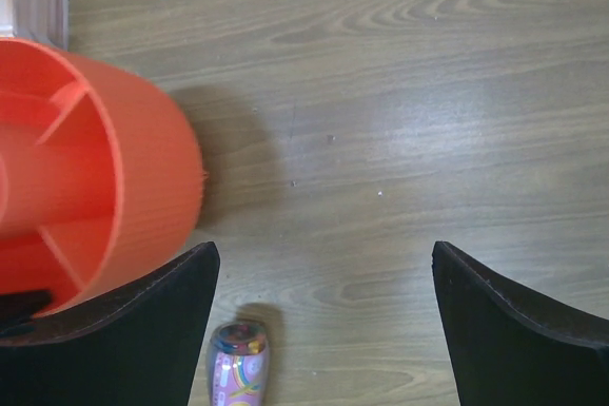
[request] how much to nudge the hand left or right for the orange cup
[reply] 13.4cm to the left.
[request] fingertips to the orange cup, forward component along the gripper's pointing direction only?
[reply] 8.7cm.
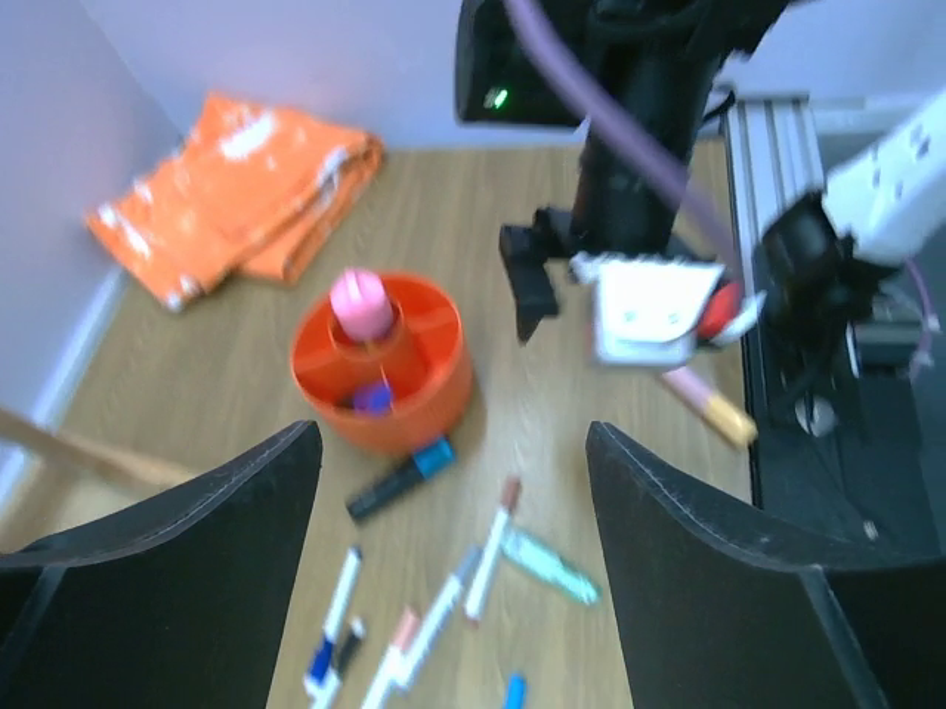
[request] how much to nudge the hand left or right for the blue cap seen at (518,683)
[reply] 3.7cm to the right.
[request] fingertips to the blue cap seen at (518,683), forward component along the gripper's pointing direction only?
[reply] 0.9cm.
